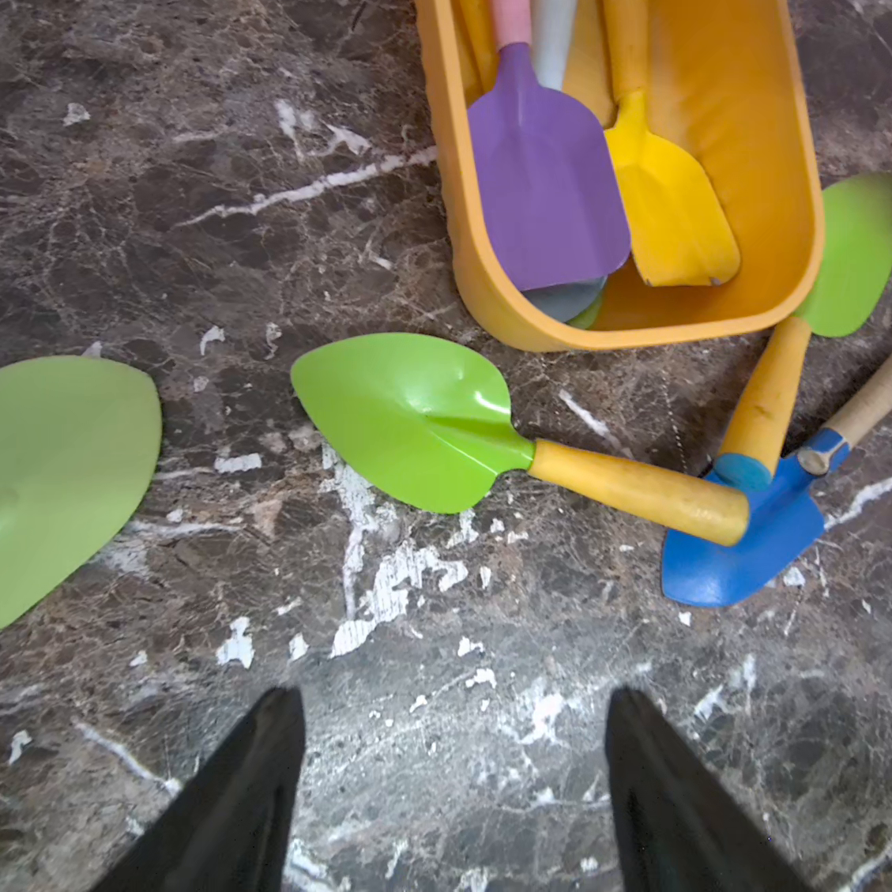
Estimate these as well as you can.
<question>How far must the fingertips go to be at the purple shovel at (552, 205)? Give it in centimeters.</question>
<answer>Roughly 20.4 centimeters.</answer>
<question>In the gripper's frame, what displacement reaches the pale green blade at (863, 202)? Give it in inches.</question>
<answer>Go 9.4 inches right, 2.1 inches up and 10.5 inches forward.</answer>
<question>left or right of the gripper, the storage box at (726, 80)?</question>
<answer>Right, no doubt.</answer>
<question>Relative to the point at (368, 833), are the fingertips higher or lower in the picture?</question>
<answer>The fingertips are higher in the picture.</answer>
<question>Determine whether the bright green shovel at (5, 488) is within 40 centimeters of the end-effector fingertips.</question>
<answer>Yes</answer>
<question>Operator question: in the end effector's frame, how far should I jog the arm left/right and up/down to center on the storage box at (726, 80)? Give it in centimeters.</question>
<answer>The alignment correction needed for the storage box at (726, 80) in gripper coordinates is 13.1 centimeters right and 10.8 centimeters up.</answer>
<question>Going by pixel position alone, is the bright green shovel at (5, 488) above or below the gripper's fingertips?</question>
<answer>The bright green shovel at (5, 488) appears above the gripper's fingertips in the photo.</answer>
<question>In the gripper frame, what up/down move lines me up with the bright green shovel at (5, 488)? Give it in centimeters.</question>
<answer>Move 2.4 centimeters down.</answer>
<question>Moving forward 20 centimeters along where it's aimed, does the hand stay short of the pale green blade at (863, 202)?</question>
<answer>Yes</answer>
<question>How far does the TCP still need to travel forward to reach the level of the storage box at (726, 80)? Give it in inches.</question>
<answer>Roughly 9.1 inches.</answer>
